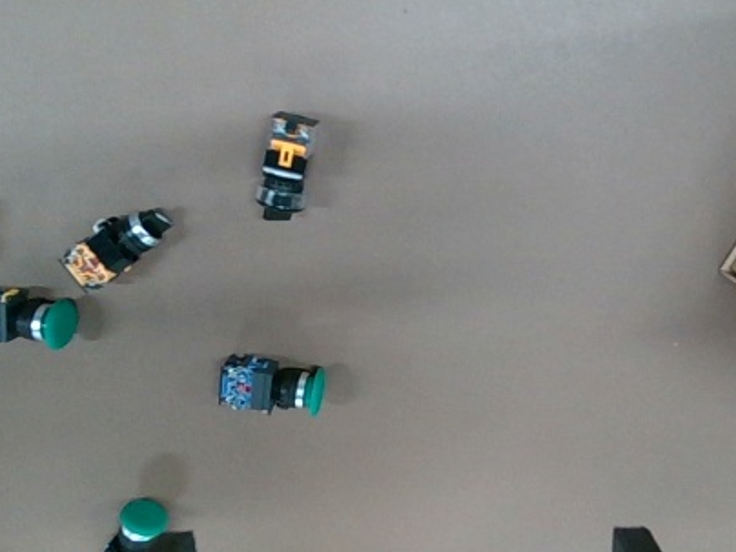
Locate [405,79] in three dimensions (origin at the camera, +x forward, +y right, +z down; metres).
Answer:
(0.512, 0.028, -0.142)

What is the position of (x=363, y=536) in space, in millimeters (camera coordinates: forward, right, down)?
(626, -3, 231)

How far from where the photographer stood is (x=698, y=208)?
523 mm

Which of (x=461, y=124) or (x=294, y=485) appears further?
(x=294, y=485)

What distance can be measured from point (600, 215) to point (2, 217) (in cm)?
45.2

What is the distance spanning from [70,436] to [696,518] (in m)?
0.548

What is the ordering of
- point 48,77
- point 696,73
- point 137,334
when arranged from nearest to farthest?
point 696,73
point 48,77
point 137,334

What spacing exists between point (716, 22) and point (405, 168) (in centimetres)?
25.0

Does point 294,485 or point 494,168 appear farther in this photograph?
point 294,485

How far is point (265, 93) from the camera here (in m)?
0.522

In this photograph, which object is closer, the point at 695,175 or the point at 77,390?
the point at 695,175

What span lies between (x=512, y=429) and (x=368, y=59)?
0.320m

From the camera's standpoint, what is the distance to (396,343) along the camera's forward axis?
1.875 ft

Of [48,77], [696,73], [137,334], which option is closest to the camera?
[696,73]

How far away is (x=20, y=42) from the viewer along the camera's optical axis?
52.4 centimetres

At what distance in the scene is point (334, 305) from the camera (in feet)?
1.855

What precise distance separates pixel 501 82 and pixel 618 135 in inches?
3.81

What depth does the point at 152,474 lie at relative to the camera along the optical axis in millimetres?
619

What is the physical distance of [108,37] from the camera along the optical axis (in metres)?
0.518

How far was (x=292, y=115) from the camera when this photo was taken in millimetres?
513

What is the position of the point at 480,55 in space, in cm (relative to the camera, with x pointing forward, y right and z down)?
(50.4, 8.1, -15.9)

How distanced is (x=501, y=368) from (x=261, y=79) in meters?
0.291

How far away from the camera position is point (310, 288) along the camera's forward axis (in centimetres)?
56.2
